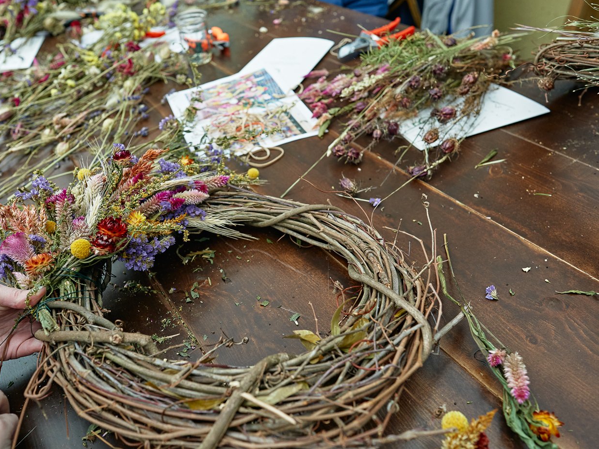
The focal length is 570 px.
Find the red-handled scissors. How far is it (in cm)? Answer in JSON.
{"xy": [373, 40], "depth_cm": 100.2}
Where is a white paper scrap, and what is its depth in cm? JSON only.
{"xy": [484, 122], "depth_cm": 81.0}
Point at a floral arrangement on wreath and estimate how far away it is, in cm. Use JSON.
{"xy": [99, 220], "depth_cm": 60.7}
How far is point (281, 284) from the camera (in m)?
0.631
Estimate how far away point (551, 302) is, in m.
0.568
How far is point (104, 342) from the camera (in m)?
0.534
